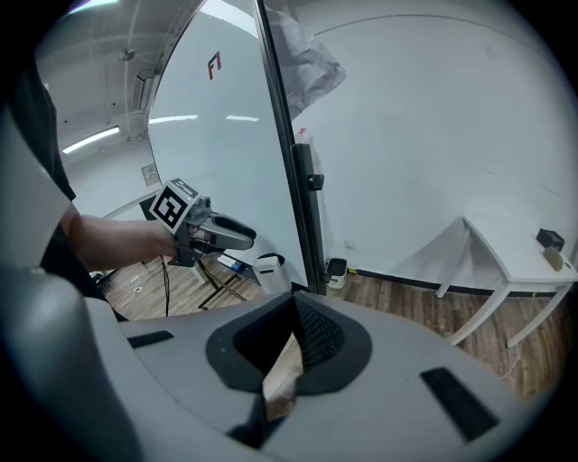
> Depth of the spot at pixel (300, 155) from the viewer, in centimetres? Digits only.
17.6
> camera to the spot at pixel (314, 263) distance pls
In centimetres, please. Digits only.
26.6
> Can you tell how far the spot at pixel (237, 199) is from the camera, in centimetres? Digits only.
32.3
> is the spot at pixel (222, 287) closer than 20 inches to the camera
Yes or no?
No.
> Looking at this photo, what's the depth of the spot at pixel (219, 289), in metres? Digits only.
1.363
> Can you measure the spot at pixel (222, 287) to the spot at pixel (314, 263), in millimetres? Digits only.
1540
